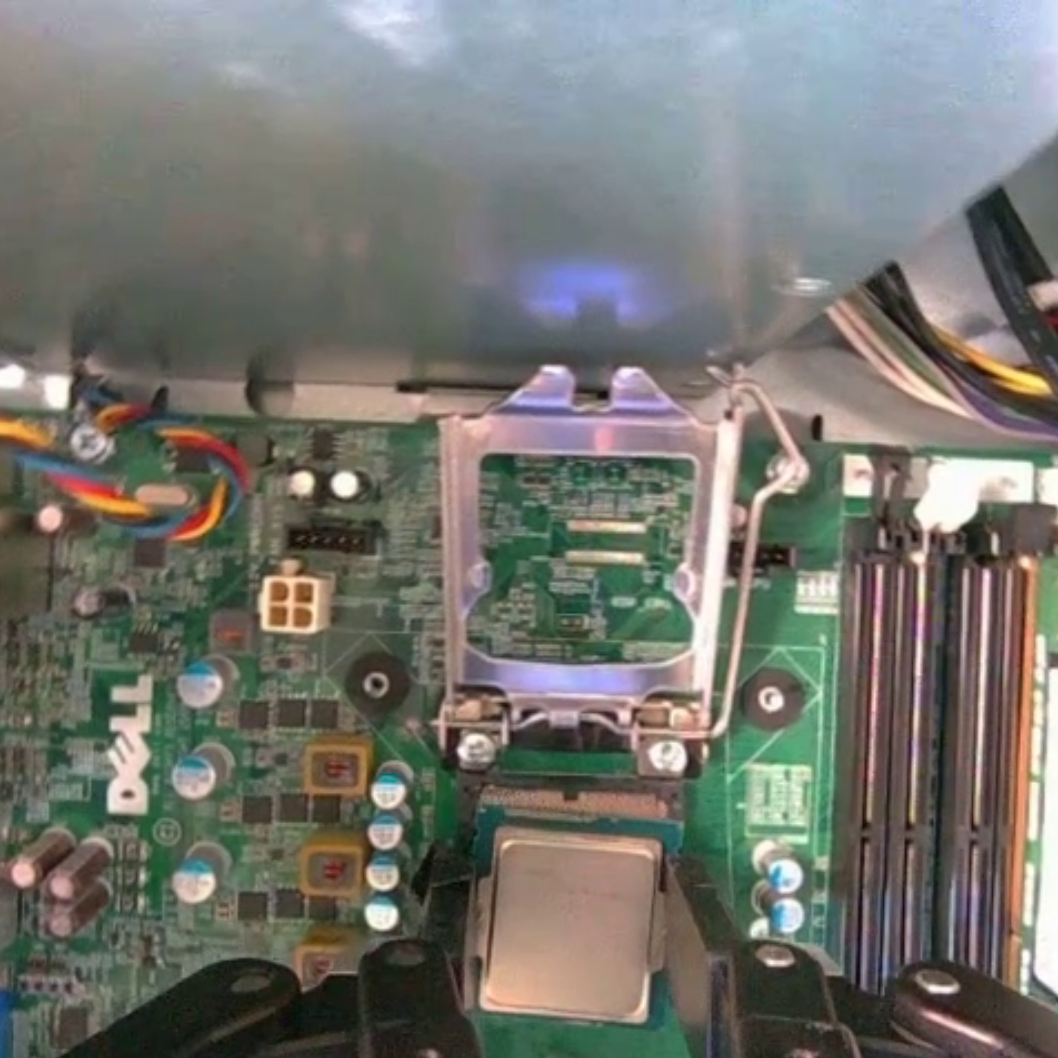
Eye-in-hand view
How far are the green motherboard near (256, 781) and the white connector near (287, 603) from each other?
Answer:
3.8 centimetres
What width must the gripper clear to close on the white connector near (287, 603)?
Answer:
1.2 centimetres
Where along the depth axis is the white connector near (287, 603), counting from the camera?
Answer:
15.6 centimetres
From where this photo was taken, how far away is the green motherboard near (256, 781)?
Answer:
16.7 centimetres
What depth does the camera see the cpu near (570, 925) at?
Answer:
15.4 centimetres
